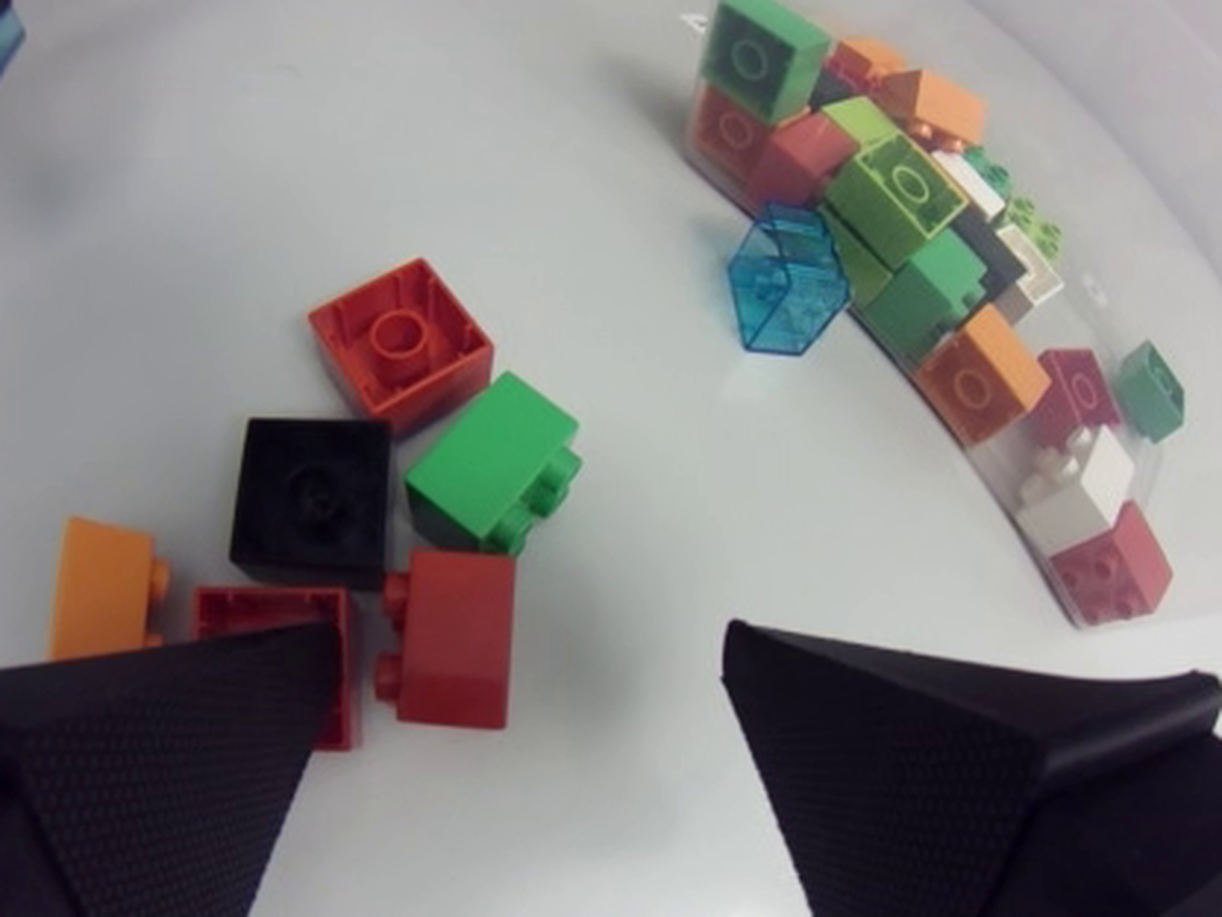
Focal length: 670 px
What's the camera's distance to the red brick? Give it in centimetres. Roughly 11.4 cm
Longest visible extent of the red brick? Give it in centimetres. Roughly 3.1 cm
Camera distance of the loose bricks? Give it in centimetres. Roughly 13.2 cm
Judging by the image, how wide do you think the red brick is? Give it in centimetres. Roughly 1.9 cm
Estimate, in the real 3D scene, the distance from the loose bricks at (309, 501) to the red brick at (456, 633). Give it in centimetres. Roughly 4.3 cm
